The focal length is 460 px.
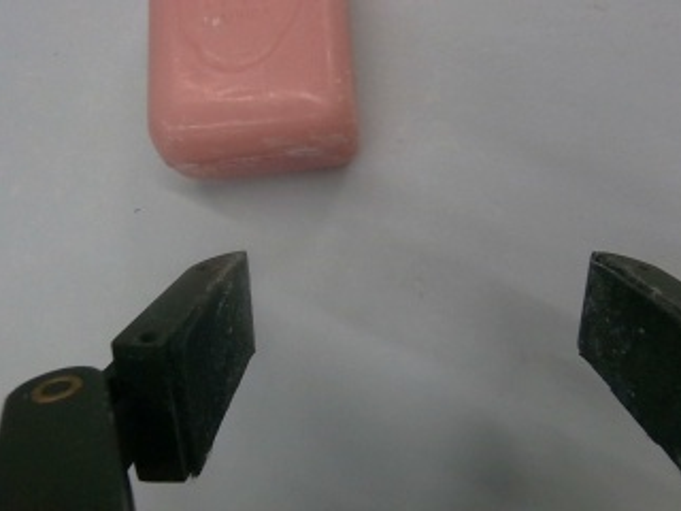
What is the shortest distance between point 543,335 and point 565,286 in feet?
0.047

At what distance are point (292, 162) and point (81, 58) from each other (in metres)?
0.088

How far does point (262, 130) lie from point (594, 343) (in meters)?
0.087

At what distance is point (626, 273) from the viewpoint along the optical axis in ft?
0.255

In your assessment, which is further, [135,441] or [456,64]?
[456,64]

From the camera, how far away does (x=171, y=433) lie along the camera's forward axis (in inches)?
2.72

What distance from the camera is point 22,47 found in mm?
161

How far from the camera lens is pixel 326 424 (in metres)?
0.124

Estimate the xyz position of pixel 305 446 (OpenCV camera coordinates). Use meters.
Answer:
(-0.009, 0.051, 0.124)

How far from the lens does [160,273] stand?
0.457 feet

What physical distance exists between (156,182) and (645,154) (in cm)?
14.2

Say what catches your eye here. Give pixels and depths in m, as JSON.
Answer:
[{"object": "soap", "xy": [250, 84], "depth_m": 0.113}]

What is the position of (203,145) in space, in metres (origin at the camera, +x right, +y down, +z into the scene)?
(-0.033, -0.027, 0.116)

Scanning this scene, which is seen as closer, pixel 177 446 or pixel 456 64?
pixel 177 446

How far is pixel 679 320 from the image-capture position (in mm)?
64

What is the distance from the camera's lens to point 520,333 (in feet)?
0.391

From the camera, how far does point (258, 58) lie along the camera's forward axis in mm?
113
